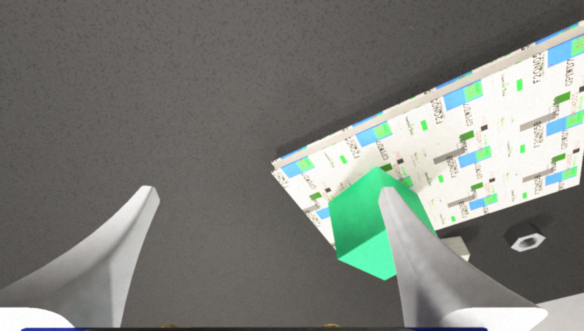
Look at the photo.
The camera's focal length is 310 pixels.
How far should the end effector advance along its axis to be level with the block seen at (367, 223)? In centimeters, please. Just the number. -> 3.8
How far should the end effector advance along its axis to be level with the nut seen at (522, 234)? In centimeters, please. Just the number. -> 8.4
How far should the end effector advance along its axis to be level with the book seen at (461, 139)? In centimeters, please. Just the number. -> 7.8
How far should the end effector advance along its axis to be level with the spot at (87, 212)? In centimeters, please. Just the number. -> 7.8
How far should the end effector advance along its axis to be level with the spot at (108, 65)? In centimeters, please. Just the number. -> 8.0
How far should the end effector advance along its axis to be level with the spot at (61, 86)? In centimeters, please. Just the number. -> 7.9
